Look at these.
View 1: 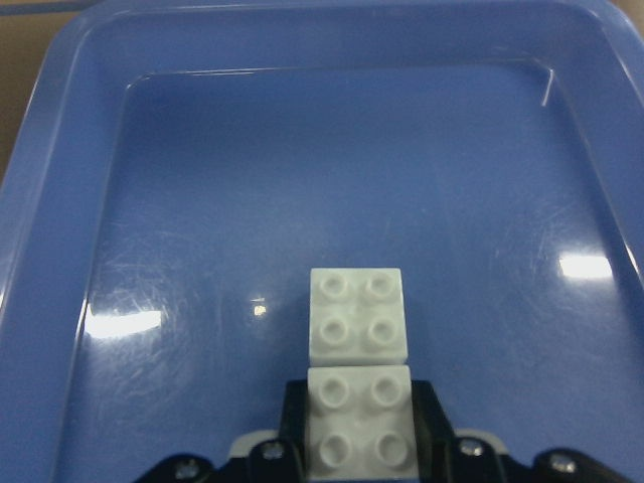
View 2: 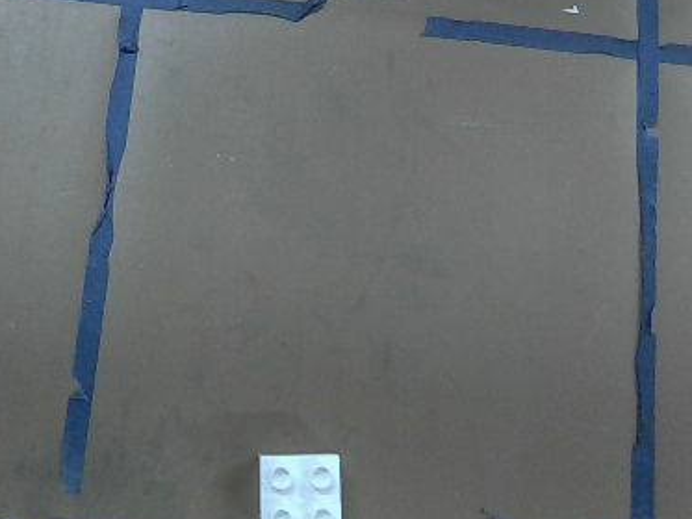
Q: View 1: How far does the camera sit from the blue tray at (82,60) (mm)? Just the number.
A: 207
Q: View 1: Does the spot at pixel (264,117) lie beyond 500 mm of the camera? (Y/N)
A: N.
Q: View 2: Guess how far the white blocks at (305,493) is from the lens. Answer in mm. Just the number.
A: 339
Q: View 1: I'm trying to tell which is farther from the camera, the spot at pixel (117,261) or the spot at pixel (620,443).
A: spot at pixel (117,261)
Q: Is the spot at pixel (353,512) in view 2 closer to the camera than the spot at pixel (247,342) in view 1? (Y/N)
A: N.
